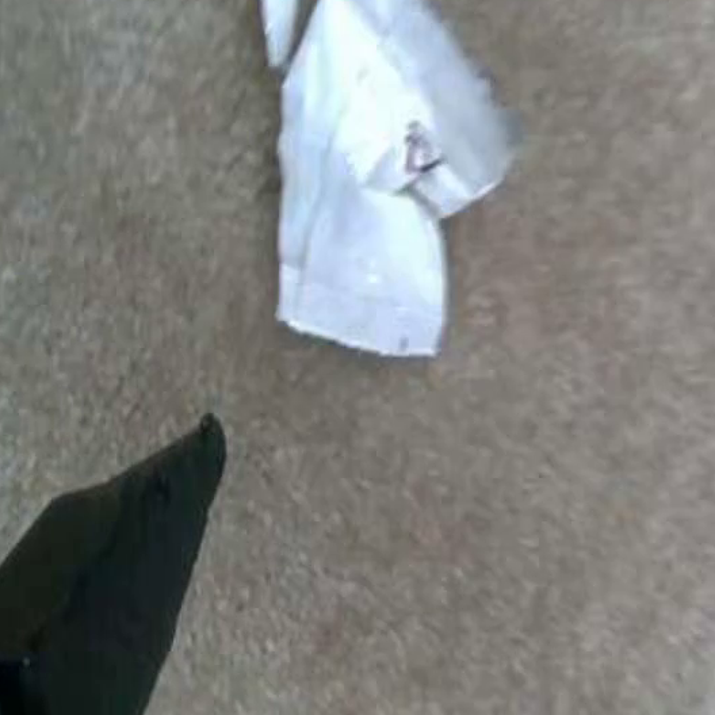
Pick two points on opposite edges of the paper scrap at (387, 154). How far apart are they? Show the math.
True size: about 6.3 cm
Edge pixels: (279, 161), (510, 148)
Size in pixels = sqrt((510 - 279)^2 + (161 - 148)^2) = 231 px
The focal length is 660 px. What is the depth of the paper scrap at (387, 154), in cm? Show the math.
Distance from the camera = focal length * true size / size in pixels = 660 * 6.3 / 231 = 18.0 cm
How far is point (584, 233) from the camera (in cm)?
20.4
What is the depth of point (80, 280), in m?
0.18
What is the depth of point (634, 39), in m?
0.20
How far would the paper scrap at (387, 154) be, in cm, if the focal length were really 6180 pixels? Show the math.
Distance from the camera = focal length * true size / size in pixels = 6180 * 6.3 / 231 = 168.5 cm
